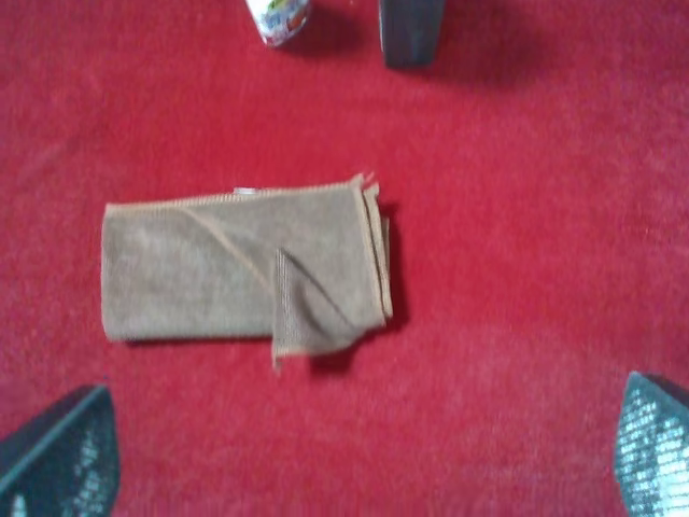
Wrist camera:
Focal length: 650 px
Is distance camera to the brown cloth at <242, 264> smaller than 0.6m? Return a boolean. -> True
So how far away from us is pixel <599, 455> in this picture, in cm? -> 39.5cm.
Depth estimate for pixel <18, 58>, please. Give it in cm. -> 45.0cm.
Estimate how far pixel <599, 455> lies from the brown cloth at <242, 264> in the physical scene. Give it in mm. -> 242mm.
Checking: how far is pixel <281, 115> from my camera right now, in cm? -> 43.5cm.
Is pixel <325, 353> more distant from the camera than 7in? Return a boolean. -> True
